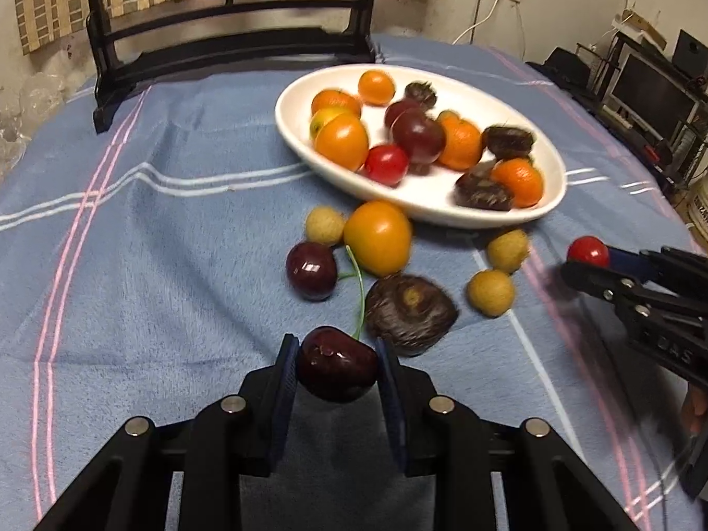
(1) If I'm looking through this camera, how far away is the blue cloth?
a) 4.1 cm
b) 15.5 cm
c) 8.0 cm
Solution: b
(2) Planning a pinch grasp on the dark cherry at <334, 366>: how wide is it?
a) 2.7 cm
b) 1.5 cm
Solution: a
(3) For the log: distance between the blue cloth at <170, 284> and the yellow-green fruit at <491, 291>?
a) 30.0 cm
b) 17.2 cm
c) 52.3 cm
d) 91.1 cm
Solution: b
